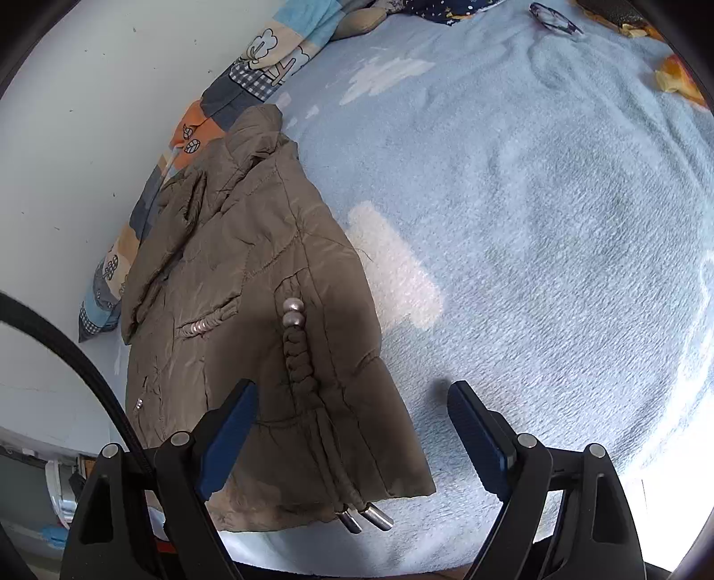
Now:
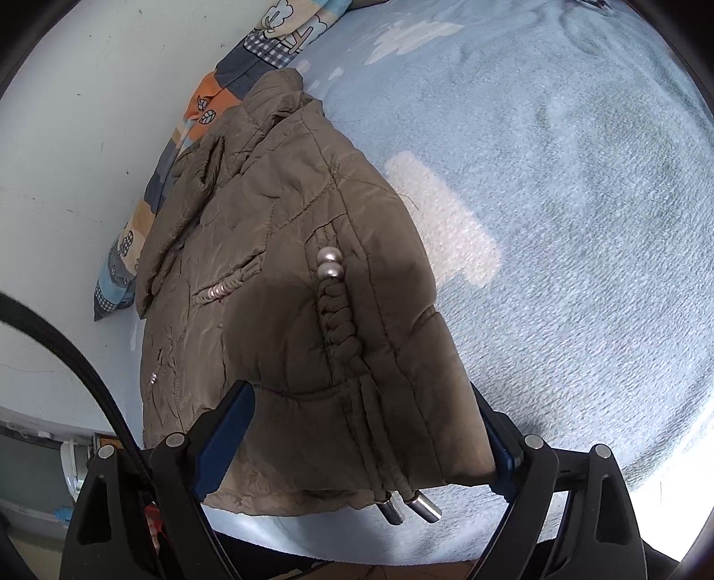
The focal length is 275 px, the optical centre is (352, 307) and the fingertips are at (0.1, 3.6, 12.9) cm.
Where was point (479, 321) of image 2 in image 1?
[423, 359]
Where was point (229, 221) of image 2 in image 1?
[210, 260]
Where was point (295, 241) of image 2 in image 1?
[266, 288]
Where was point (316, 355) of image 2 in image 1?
[283, 390]
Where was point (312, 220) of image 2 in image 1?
[280, 270]
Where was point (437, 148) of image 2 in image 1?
[394, 199]
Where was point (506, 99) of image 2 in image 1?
[461, 146]
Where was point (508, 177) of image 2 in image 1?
[456, 227]
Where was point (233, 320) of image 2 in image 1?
[214, 355]
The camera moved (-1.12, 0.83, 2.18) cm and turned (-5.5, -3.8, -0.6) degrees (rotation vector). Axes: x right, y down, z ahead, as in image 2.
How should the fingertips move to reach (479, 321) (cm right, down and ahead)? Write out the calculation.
Same point in image 1: (423, 359)
Lens distortion: too large to triangulate
Depth: about 11.2 cm
Right of the camera: about 5.7 cm
Down from the camera: about 0.6 cm
From the fingertips = (right, down, depth) - fingertips = (5.7, 0.6, 11.2) - (0.1, 3.6, 12.9) = (5.6, -3.0, -1.7) cm
Between the fingers? no
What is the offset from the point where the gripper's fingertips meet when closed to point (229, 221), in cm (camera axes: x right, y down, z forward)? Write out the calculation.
Same point in image 1: (210, 260)
Lens distortion: too large to triangulate
Depth: about 22.3 cm
Right of the camera: about -11.1 cm
Down from the camera: about -7.8 cm
From the fingertips = (right, down, depth) - fingertips = (-11.1, -7.8, 22.3) - (0.1, 3.6, 12.9) = (-11.2, -11.4, 9.4) cm
Between the fingers? no
